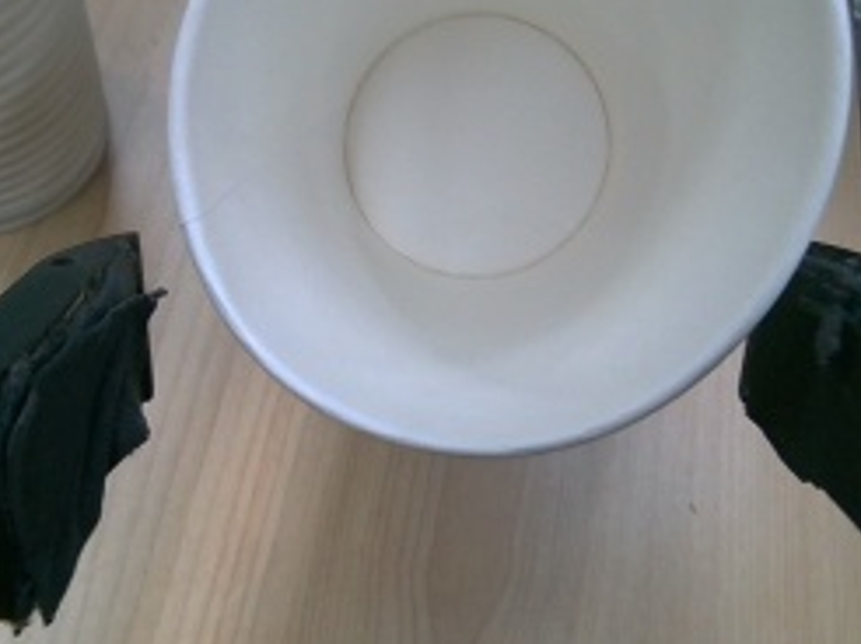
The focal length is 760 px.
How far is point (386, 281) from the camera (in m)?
0.107
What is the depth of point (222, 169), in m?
0.088
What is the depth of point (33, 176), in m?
0.199
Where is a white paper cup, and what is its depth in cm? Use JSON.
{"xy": [512, 89], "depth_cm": 10.9}
